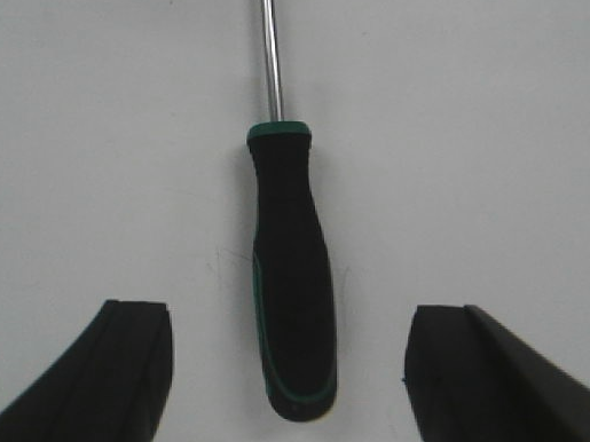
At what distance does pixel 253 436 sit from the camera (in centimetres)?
22.7

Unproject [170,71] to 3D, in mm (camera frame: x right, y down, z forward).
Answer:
(-50, -60, 224)

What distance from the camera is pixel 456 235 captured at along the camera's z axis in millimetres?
234

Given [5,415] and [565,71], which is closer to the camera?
[5,415]

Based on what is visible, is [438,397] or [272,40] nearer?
[438,397]

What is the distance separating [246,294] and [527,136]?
0.439 ft

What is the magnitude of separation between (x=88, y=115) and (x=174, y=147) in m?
0.035

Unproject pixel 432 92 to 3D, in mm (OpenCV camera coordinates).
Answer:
(57, -54, 234)

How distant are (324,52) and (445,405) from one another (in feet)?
0.561

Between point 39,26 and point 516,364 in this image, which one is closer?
point 516,364

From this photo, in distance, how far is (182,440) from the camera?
8.83 inches

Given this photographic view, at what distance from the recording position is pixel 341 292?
0.756 feet

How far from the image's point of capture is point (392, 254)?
232 millimetres

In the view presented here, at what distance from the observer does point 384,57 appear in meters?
0.232

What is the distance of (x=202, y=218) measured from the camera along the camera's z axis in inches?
8.89

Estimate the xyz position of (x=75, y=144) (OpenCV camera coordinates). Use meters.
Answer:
(-0.086, -0.030, 0.221)

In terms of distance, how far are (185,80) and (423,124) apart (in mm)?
99

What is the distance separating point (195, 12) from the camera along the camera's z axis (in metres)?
0.225

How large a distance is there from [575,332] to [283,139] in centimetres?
14.6

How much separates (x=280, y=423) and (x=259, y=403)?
0.011m

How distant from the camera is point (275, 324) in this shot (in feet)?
0.641
